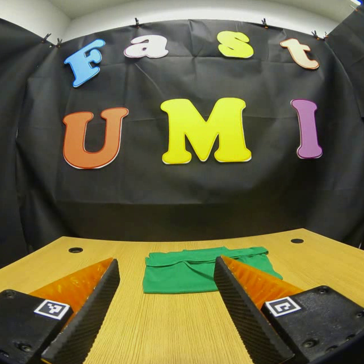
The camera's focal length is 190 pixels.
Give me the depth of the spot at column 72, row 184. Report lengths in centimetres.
Approximately 65 centimetres
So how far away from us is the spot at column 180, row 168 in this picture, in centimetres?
Approximately 67 centimetres
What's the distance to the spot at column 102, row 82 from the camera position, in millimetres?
Approximately 637 millimetres
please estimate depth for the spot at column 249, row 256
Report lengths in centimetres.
Approximately 49 centimetres
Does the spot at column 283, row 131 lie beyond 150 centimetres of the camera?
No
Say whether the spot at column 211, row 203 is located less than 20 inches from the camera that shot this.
No
